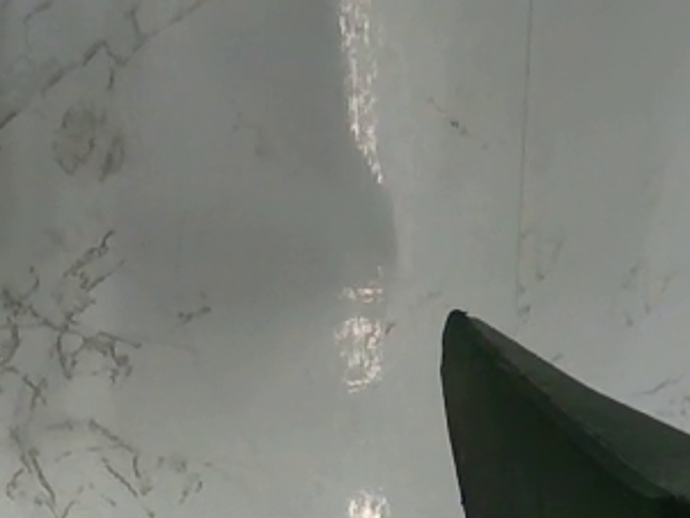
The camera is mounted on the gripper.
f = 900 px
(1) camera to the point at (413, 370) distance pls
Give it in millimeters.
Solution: 183
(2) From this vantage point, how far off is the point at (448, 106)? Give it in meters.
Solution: 0.164
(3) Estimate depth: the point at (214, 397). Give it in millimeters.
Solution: 176
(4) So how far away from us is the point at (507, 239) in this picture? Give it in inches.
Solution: 7.0
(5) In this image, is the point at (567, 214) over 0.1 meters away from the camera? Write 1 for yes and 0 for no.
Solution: 1
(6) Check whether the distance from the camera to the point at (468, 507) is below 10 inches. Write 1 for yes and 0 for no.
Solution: 1
